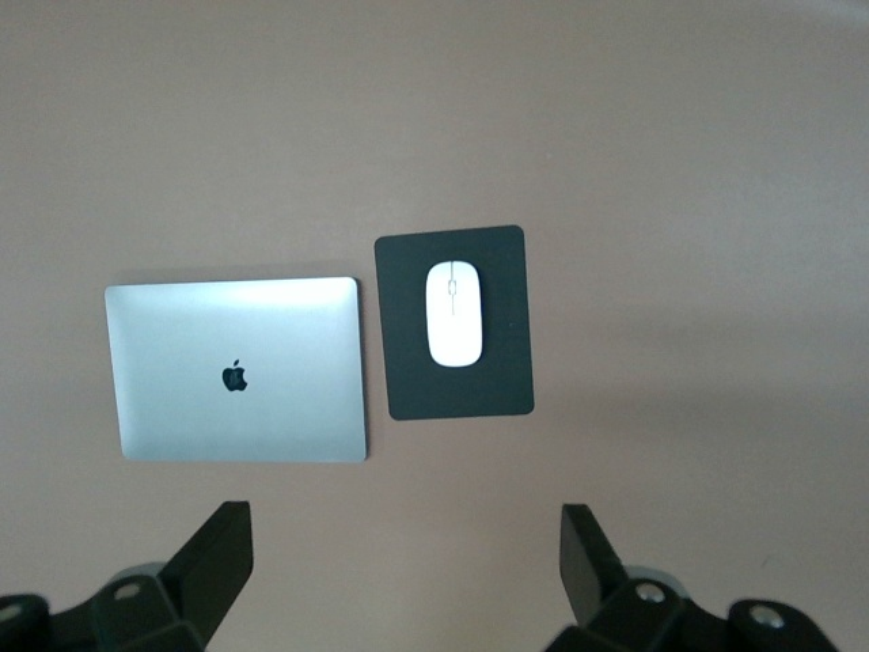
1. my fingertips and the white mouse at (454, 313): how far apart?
About 410 mm straight-line.
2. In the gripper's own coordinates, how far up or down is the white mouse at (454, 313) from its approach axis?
It's 47 mm up.
